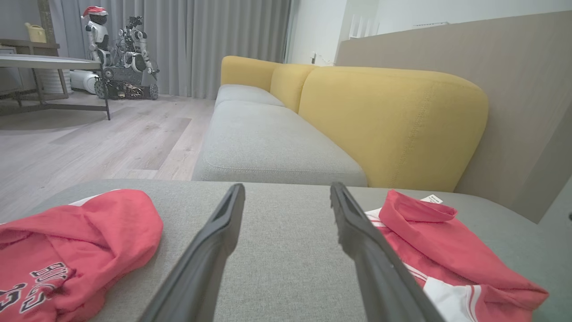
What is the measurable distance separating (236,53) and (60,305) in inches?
147.14

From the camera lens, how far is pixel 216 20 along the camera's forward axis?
120.99 inches

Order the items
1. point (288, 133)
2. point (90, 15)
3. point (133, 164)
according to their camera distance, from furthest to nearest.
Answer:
point (90, 15), point (133, 164), point (288, 133)

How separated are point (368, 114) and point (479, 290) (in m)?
0.688

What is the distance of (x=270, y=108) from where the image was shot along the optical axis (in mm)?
1384

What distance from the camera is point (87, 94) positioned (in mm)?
2612

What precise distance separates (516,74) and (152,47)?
3.832 metres

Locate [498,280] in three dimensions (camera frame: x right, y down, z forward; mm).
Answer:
(265, 137, 258)

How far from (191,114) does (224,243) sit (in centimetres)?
265.9

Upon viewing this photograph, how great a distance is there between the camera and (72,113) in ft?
6.044

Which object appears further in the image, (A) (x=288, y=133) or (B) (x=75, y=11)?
(B) (x=75, y=11)

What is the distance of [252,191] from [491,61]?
0.902 meters

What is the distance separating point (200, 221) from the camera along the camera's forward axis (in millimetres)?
322

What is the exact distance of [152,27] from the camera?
2.927 metres

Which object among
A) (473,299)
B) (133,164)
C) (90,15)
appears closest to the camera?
(473,299)

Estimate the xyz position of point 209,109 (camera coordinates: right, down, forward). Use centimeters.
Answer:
(-98.0, -78.5, 277.2)

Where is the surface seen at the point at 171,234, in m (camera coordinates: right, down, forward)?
(-0.155, 0.086, 0.292)

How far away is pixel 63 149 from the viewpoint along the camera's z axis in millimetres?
1235

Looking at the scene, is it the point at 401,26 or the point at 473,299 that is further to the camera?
the point at 401,26

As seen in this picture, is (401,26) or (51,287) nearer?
(51,287)

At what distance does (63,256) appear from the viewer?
0.200m

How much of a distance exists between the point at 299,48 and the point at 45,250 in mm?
3011

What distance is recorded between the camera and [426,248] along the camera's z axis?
0.296m
